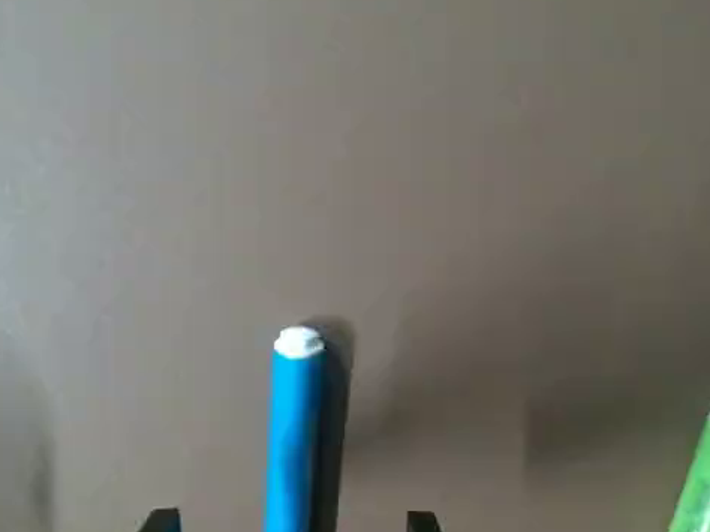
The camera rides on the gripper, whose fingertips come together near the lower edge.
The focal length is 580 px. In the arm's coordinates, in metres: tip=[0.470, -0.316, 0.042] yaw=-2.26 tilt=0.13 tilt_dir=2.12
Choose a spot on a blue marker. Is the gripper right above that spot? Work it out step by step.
Blue marker: pixel (292, 483)
Where the gripper would land: (305, 479)
Error right in the image ≈ -0.004 m
Error up in the image ≈ -0.002 m
Image right, in the arm's axes = (cos(yaw), sin(yaw)) = (cos(-2.26), sin(-2.26)) = (-0.636, -0.772)
Image up, in the arm's axes = (-sin(yaw), cos(yaw)) = (0.772, -0.636)
Move = error right × image right + error up × image up = -0.004 × (-0.636, -0.772) + (-0.002) × (0.772, -0.636) = (0.001, 0.004) m
New position = tip + move = (0.470, -0.316) + (0.001, 0.004) = (0.471, -0.312) m
Distance to move = √(0.001² + 0.004²) = 0.004 m
Lined up (within 0.02 m)? 0.004 < 0.02, so yes
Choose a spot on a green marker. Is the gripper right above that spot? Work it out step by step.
Green marker: pixel (704, 528)
Where the gripper would land: (305, 479)
Error right in the image ≈ 0.126 m
Error up in the image ≈ -0.016 m
Image right, in the arm's axes = (cos(yaw), sin(yaw)) = (cos(-2.26), sin(-2.26)) = (-0.636, -0.772)
Image up, in the arm's axes = (-sin(yaw), cos(yaw)) = (0.772, -0.636)
Move = error right × image right + error up × image up = 0.126 × (-0.636, -0.772) + (-0.016) × (0.772, -0.636) = (-0.092, -0.087) m
New position = tip + move = (0.470, -0.316) + (-0.092, -0.087) = (0.378, -0.403) m
Distance to move = √((-0.092)² + (-0.087)²) = 0.127 m
Lined up (within 0.02 m)? 0.127 ≥ 0.02, so no
